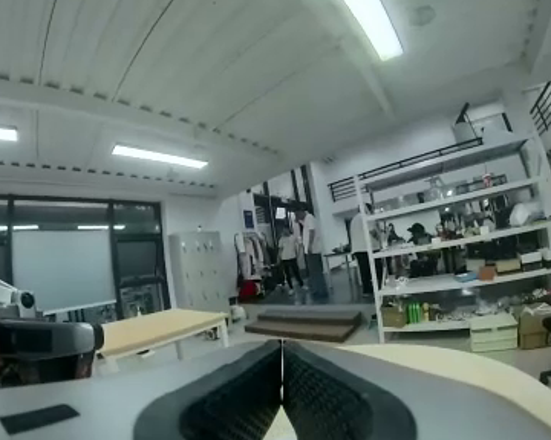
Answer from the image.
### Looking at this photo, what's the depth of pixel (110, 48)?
139.4 centimetres

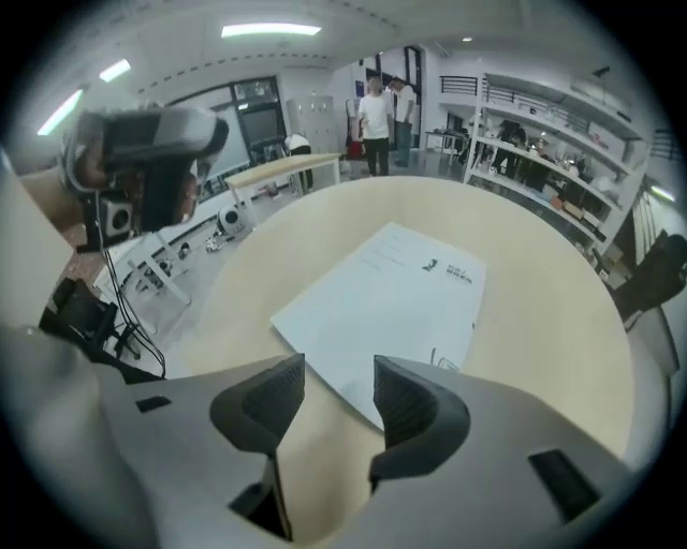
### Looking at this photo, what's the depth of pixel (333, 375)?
14.9 centimetres

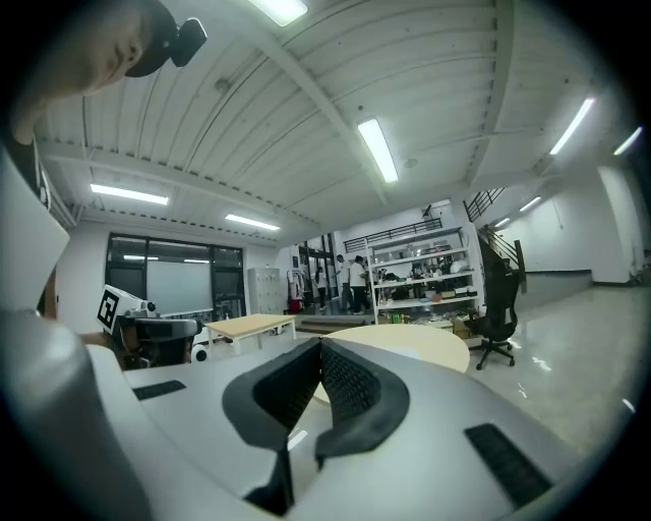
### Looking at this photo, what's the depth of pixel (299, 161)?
195.6 centimetres

